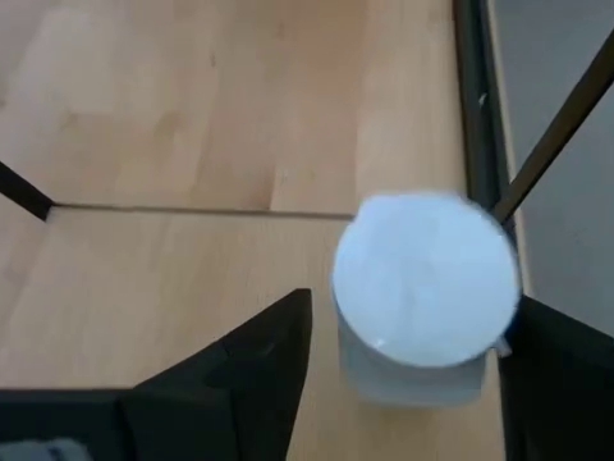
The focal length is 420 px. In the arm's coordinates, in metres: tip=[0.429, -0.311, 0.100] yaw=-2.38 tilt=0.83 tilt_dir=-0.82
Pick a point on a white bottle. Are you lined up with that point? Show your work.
White bottle: pixel (425, 295)
Spot straight below the gripper: (400, 304)
Gap right in the picture ≈ 0.002 m
Gap up in the picture ≈ -0.008 m, ignoring height (the point only appears above the landing spot because of the viewpoint)
Picture right, in the arm's axes = (cos(yaw), sin(yaw)) = (cos(-2.38), sin(-2.38)) = (-0.724, -0.690)
Picture up, in the arm's axes = (-sin(yaw), cos(yaw)) = (0.690, -0.724)
Move = gap right × picture right + gap up × picture up = 0.002 × (-0.724, -0.690) + (-0.008) × (0.690, -0.724) = (-0.007, 0.004) m
New position = tip + move = (0.429, -0.311) + (-0.007, 0.004) = (0.422, -0.307) m
Length of the move = √((-0.007)² + 0.004²) = 0.008 m
Lined up (within 0.02 m)? 0.008 < 0.02, so yes
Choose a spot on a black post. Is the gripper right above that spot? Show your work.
Black post: pixel (589, 95)
Spot straight below the gripper: (400, 304)
Gap right in the picture ≈ 0.047 m
Gap up in the picture ≈ 0.045 m
Picture right, in the arm's axes = (cos(yaw), sin(yaw)) = (cos(-2.38), sin(-2.38)) = (-0.724, -0.690)
Picture up, in the arm's axes = (-sin(yaw), cos(yaw)) = (0.690, -0.724)
Move = gap right × picture right + gap up × picture up = 0.047 × (-0.724, -0.690) + 0.045 × (0.690, -0.724) = (-0.003, -0.065) m
New position = tip + move = (0.429, -0.311) + (-0.003, -0.065) = (0.426, -0.376) m
Length of the move = √((-0.003)² + (-0.065)²) = 0.065 m
Lined up (within 0.02 m)? 0.065 ≥ 0.02, so no
